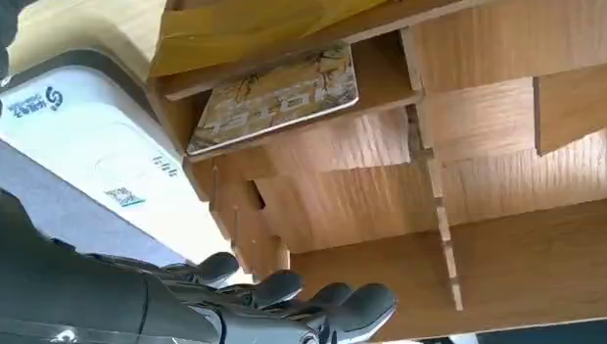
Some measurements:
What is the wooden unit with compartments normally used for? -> Storing or displaying things
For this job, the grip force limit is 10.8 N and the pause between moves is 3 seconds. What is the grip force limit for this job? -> The grip force limit is 10.8 N.
Please identify which of pixel (466, 250) and pixel (216, 13) is nearest the camera. -> pixel (216, 13)
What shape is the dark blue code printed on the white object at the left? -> Roughly square
Can you tell how far pixel (563, 152) is from the camera, in cm? Number only. -> 21.3
Give me the range from the camera to the spot at (87, 155). Measure in cm. Number only. -> 25.6
How far off is pixel (521, 92) from whoever took this picture, in cm? Number only. -> 18.4
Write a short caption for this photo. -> A black robotic hand reaches toward a wooden shelf unit beside a white object with blue printing.
